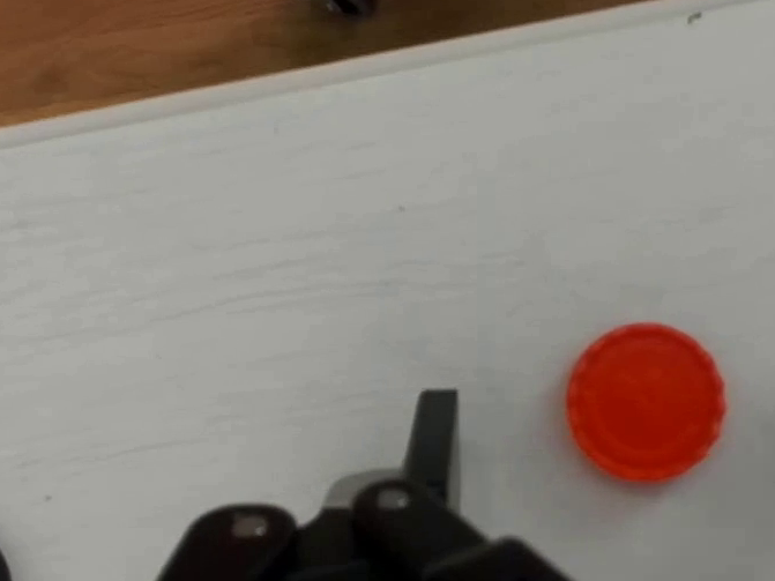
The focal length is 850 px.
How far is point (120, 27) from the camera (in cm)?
80.8
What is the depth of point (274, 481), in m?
0.171
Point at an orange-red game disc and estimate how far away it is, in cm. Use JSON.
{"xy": [647, 394], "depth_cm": 17.2}
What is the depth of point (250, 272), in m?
0.172
